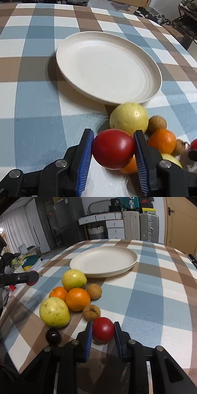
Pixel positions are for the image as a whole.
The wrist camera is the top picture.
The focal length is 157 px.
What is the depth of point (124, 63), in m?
0.319
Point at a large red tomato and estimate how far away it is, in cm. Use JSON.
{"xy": [113, 149], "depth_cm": 10.3}
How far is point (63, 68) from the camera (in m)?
0.238
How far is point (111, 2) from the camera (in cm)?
209.6
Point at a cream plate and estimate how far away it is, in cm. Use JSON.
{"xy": [108, 66], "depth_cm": 29.5}
